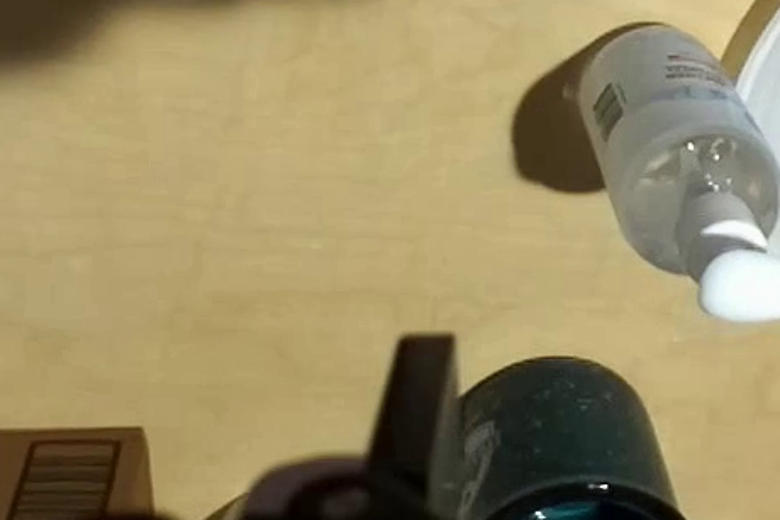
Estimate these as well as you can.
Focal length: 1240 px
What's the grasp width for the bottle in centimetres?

5.5 centimeters

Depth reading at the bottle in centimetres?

41.0 centimeters

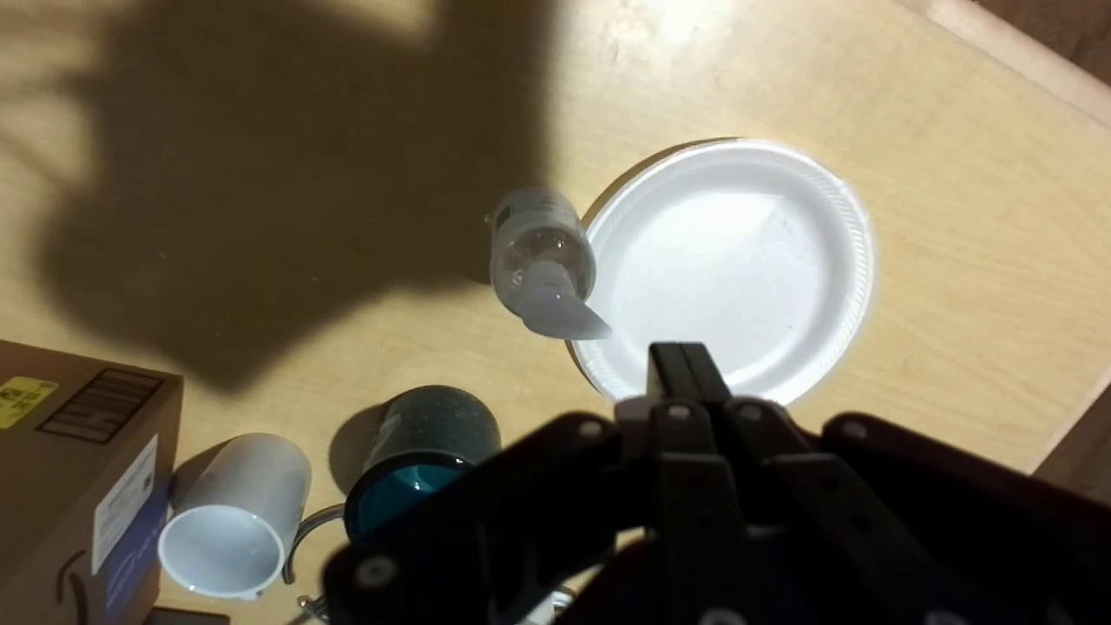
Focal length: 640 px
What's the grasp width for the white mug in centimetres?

7.4 centimeters

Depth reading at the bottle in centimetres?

33.1 centimeters

